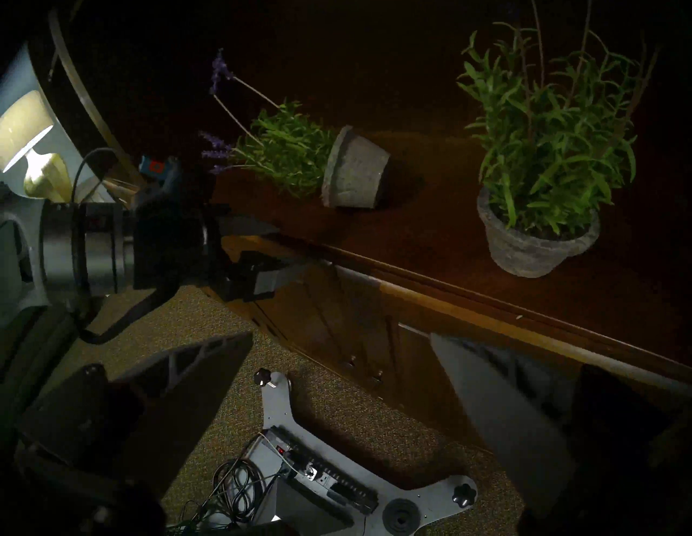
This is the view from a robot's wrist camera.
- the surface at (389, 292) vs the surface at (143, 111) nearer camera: The surface at (389, 292).
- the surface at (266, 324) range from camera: 85.9 cm.
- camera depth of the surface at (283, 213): 36.6 cm.
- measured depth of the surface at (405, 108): 41.2 cm.
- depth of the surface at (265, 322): 82.5 cm.
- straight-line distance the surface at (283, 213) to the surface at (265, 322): 54.8 cm.
